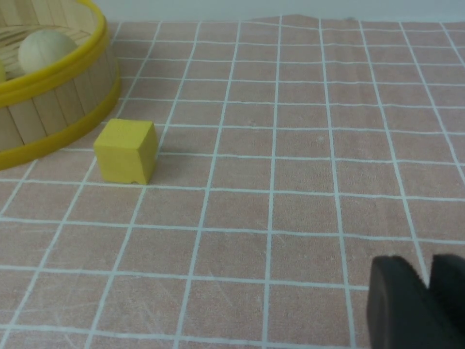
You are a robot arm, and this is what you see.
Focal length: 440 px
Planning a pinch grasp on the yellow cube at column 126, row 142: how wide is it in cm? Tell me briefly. It measures about 4.6 centimetres.
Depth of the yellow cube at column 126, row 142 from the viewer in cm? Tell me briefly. Somewhere near 32.0 centimetres.
